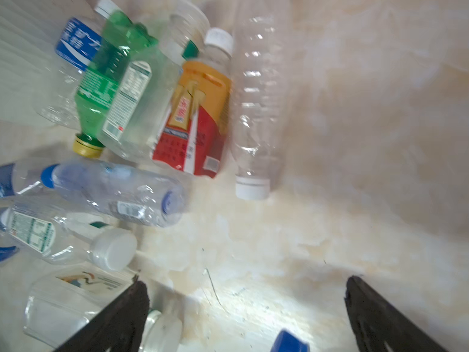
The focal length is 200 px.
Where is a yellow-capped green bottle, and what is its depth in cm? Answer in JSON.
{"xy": [126, 38], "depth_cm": 22.8}
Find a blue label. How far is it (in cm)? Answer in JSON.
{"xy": [80, 41], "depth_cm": 24.1}
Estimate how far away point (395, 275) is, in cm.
16.1
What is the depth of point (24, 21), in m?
0.238
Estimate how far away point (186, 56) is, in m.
0.217
